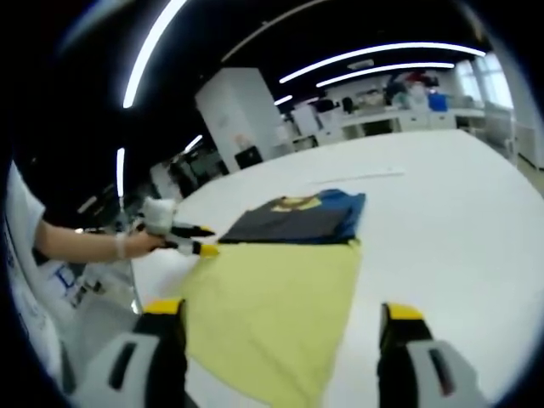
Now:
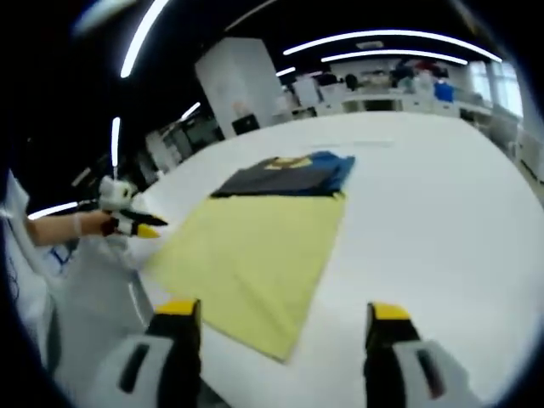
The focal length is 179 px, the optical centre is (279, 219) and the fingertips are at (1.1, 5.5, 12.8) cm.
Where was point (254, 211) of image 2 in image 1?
[266, 262]
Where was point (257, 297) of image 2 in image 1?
[277, 360]
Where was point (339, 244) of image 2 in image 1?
[358, 299]
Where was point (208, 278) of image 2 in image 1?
[222, 337]
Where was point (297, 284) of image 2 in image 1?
[319, 348]
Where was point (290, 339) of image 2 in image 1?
[314, 401]
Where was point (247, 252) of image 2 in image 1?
[263, 311]
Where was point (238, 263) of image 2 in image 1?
[253, 323]
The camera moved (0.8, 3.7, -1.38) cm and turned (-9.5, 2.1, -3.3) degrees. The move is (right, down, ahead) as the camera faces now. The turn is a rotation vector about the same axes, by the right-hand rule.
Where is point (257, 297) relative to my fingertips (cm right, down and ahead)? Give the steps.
Match in image 1: (277, 360)
Lens distortion: too large to triangulate
Depth: about 18.1 cm
Right of the camera: about -2.4 cm
Down from the camera: about 8.5 cm
From the fingertips = (right, down, depth) - fingertips = (-2.4, 8.5, 18.1) - (1.1, 5.5, 12.8) = (-3.5, 3.0, 5.3) cm
Would closing now pinch that exact spot? no
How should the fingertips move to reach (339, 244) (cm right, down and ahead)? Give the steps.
Match in image 1: (358, 299)
Lens distortion: too large to triangulate
Depth: about 20.1 cm
Right of the camera: about 7.0 cm
Down from the camera: about 2.9 cm
From the fingertips = (right, down, depth) - fingertips = (7.0, 2.9, 20.1) - (1.1, 5.5, 12.8) = (5.9, -2.6, 7.3) cm
Would closing now pinch that exact spot? no
